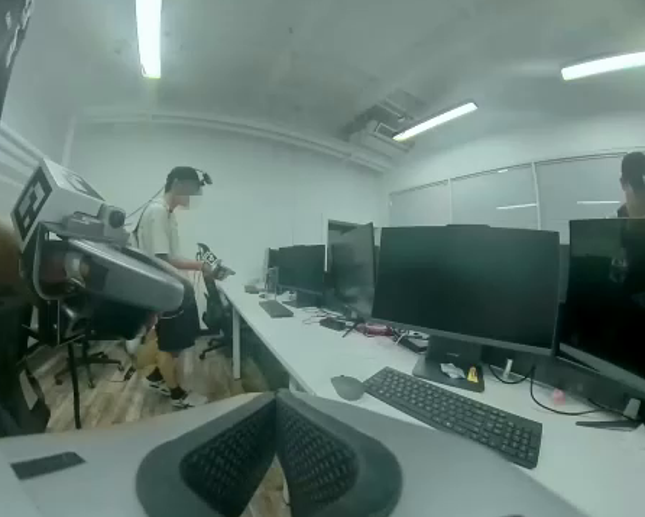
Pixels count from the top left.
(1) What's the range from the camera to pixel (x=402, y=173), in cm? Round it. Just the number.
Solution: 393
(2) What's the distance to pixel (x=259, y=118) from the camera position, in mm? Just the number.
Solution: 2926
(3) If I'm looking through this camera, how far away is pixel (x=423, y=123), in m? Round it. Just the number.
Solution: 2.60
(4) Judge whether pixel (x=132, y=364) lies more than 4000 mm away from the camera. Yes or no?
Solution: No.
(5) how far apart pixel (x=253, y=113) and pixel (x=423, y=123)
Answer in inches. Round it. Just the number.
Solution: 92
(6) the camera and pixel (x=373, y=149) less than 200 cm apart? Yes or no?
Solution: No.
